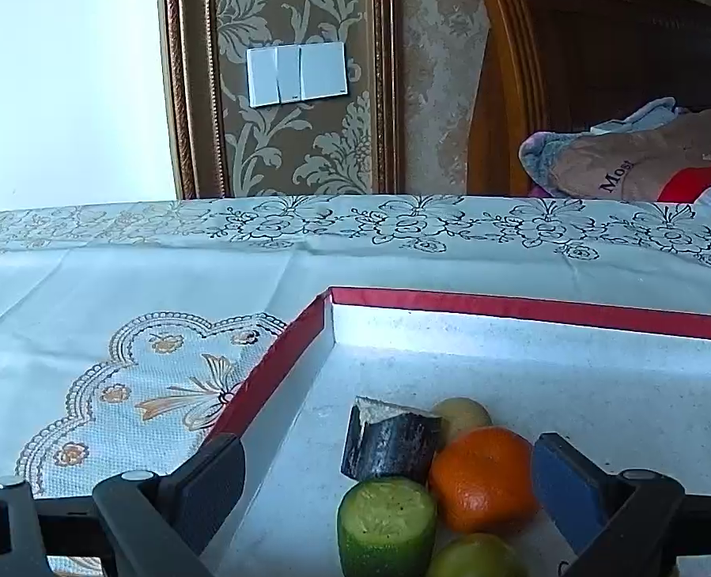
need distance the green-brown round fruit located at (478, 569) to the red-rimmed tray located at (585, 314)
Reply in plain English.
Somewhere around 174 mm.
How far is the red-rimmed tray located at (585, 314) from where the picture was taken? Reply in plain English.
295 mm, roughly.
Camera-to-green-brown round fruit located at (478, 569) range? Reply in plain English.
I'd say 159 mm.
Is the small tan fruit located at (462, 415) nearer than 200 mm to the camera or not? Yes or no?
No
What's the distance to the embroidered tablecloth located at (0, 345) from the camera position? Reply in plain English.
The embroidered tablecloth located at (0, 345) sits about 343 mm away.
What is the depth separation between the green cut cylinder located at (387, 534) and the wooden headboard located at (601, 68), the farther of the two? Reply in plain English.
Close to 1079 mm.
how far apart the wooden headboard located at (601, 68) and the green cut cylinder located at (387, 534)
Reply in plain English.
~1363 mm
